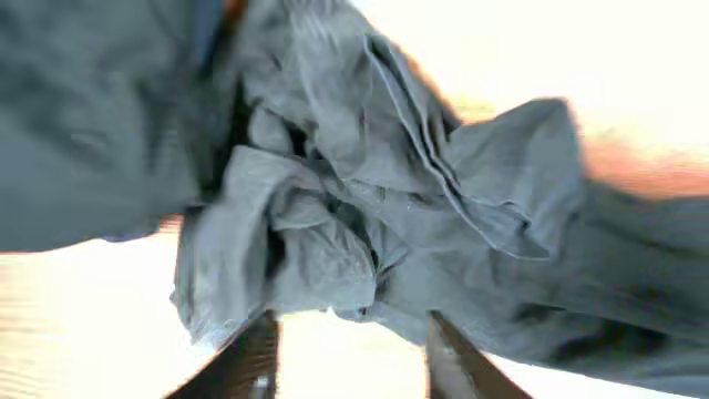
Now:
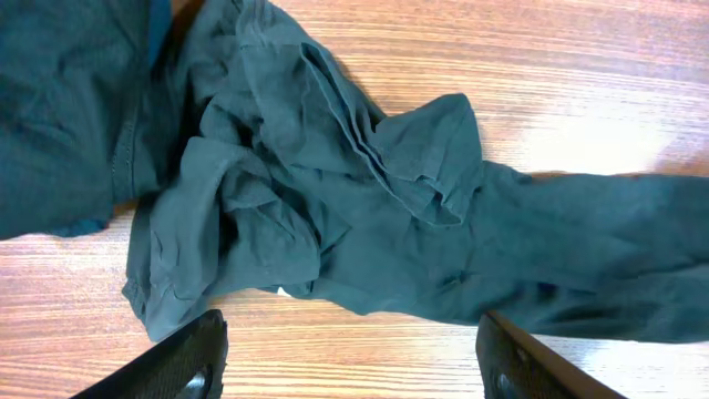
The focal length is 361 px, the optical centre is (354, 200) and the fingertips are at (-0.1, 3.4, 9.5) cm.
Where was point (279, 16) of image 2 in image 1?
[340, 2]
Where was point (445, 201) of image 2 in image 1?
[533, 230]
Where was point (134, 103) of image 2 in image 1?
[176, 109]
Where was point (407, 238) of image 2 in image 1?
[481, 268]
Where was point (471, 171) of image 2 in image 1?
[567, 195]
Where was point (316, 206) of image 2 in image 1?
[374, 224]
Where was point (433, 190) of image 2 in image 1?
[520, 217]
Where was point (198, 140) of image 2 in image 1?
[245, 150]
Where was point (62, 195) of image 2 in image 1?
[103, 210]
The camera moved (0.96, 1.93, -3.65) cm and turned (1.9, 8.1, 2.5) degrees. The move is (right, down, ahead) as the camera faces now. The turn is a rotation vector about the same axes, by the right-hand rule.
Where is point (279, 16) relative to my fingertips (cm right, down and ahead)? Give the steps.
Same point in image 1: (340, 2)
Lens distortion: small
Corrected for the turn = (340, 2) rotated by (-1.9, -8.1, -2.5) degrees = (281, 16)
Parallax in x = 281 - 279 = 2 px, too small to triangulate
Depth: about 26.2 cm
Right of the camera: about -5.5 cm
Down from the camera: about -13.5 cm
Offset = (right, down, depth) - fingertips = (-5.5, -13.5, 26.2) - (-0.1, 3.4, 9.5) = (-5.4, -16.9, 16.7) cm
Between the fingers? no
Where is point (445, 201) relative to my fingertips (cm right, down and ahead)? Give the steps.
Same point in image 1: (533, 230)
Lens distortion: small
Corrected for the turn = (533, 230) rotated by (-1.9, -8.1, -2.5) degrees = (475, 234)
Parallax in y = 234 - 201 = 33 px
Pixels from centre = 234 - 200 = 34 px
Depth = (focal length * move down - pixels from centre * move ahead) / parallax = (361 * 1.93 - 34 * (-3.65)) / 33 = (696.73 - (-124.1)) / 33 = 820.83 / 33 = 24.9 cm
Right of the camera = (x - centre x) * depth / focal length = (445 - 354) * 24.9 / 361 = 6.3 cm
Down from the camera = (y - centre y) * depth / focal length = (201 - 200) * 24.9 / 361 = 0.1 cm
Offset = (right, down, depth) - fingertips = (6.3, 0.1, 24.9) - (-0.1, 3.4, 9.5) = (6.4, -3.3, 15.4) cm
Between the fingers? no
